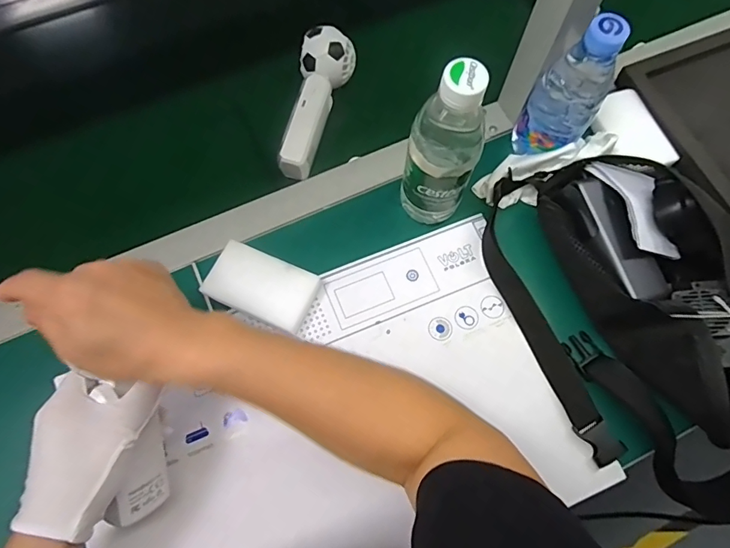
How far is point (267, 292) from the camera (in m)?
0.430
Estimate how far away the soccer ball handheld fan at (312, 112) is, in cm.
49.4
